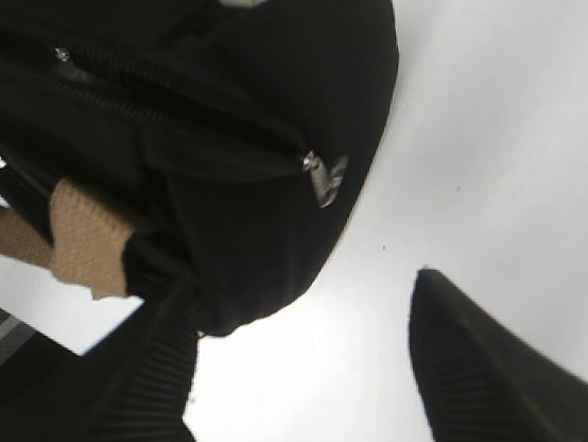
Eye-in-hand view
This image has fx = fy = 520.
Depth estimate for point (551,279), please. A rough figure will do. About 31 cm from the camera.
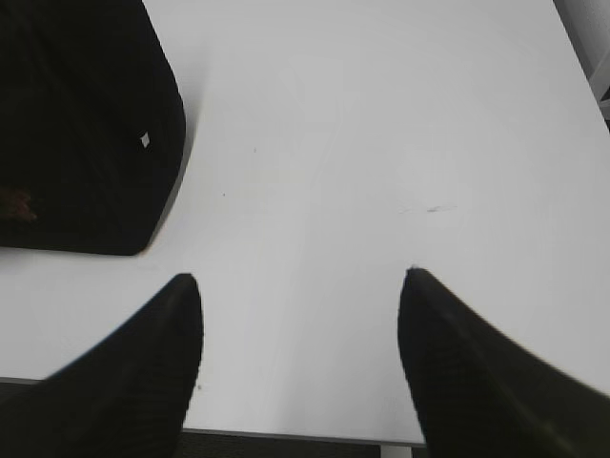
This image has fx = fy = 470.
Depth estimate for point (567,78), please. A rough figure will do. About 49 cm from the camera.
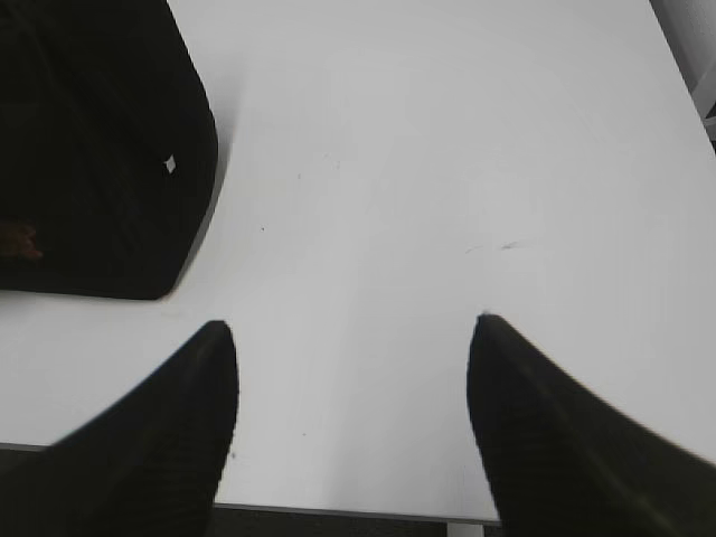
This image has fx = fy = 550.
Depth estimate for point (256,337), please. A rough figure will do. About 37 cm from the camera.
